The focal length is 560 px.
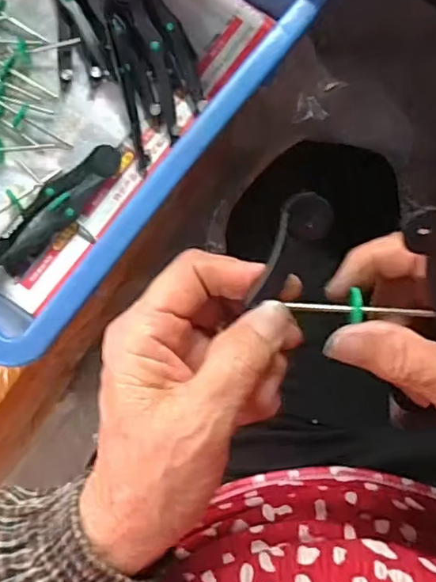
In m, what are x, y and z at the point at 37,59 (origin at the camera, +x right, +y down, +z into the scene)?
(-0.122, -0.156, 0.366)

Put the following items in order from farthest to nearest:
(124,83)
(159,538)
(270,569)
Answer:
(124,83)
(270,569)
(159,538)

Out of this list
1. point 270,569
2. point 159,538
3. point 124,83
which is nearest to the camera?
point 159,538

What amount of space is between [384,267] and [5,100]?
0.872 ft

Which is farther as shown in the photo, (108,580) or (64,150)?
(64,150)

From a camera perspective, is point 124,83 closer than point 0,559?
No

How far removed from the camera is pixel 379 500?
30.4cm

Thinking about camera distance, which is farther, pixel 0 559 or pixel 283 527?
pixel 283 527

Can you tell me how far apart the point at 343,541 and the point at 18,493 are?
15.1 centimetres

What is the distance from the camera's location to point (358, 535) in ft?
0.900

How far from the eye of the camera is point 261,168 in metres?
0.489

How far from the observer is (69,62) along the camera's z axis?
365 millimetres

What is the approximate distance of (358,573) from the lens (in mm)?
255

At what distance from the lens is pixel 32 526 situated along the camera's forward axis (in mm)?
231

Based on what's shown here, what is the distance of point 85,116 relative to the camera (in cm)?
36.5

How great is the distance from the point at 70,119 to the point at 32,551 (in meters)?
0.258

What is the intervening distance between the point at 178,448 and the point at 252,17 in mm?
307

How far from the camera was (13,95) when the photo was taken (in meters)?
0.359

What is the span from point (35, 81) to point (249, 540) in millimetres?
307

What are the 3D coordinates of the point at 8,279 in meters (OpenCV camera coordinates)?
(-0.134, -0.008, 0.352)

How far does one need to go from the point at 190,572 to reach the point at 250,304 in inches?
5.20

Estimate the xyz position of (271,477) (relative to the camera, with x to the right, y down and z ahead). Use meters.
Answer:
(0.030, 0.108, 0.337)

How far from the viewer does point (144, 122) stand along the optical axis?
369 millimetres
